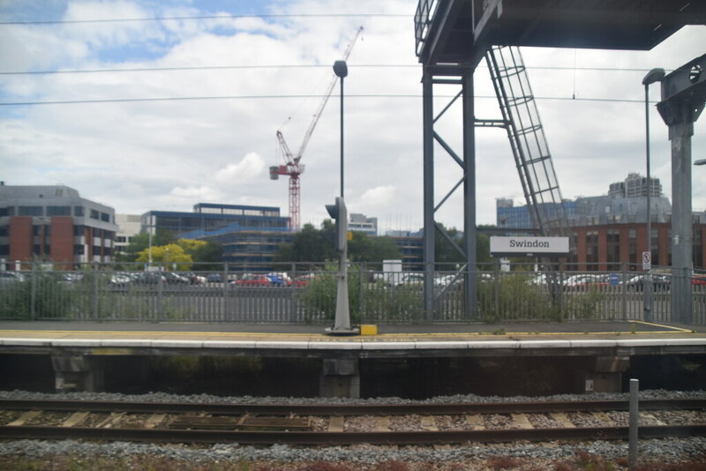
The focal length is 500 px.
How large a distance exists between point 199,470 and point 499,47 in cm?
1329

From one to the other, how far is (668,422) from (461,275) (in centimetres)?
585

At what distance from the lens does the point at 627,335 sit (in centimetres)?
1096

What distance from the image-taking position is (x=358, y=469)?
6.43m

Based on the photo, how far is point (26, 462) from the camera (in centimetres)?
638

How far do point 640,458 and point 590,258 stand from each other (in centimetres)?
3554

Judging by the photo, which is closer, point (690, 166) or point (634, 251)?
point (690, 166)

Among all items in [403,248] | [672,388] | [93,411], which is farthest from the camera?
[403,248]

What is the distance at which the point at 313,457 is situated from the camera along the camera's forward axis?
6891 mm

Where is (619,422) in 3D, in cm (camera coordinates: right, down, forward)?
(447, 315, 838)

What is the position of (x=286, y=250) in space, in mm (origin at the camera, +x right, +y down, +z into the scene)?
(-5553, 1287, 41562)

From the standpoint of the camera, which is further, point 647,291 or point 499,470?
point 647,291

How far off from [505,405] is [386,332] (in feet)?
11.8

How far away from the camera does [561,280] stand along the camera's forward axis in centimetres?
1320

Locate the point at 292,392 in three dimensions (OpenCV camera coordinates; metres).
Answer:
(-1.33, 3.44, 10.94)

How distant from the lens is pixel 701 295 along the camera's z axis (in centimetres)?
1329

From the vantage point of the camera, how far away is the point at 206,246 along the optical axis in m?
56.0

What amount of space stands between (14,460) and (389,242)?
3477 cm

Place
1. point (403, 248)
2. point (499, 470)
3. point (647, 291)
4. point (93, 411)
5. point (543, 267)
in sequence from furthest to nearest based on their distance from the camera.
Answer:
point (403, 248) > point (543, 267) > point (647, 291) > point (93, 411) > point (499, 470)

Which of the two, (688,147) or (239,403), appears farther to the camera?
(688,147)

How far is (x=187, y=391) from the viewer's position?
11.0m

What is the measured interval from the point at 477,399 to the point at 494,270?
4799 mm

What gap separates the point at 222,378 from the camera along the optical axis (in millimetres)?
11555
